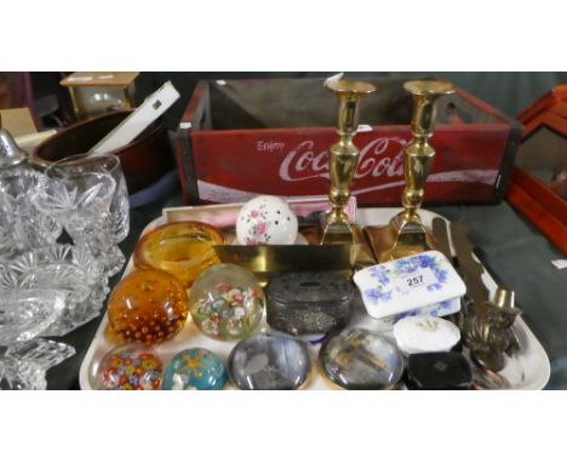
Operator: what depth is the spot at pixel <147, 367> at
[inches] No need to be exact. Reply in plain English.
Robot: Looks like 23 inches.
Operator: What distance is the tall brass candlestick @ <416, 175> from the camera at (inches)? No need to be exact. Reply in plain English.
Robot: The depth is 26 inches.
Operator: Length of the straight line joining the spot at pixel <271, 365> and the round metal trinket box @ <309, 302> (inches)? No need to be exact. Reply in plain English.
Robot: Around 3 inches, point to point.
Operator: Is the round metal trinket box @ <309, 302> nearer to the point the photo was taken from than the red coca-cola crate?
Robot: yes
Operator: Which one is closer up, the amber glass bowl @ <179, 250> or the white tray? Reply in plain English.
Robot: The white tray is closer to the camera.
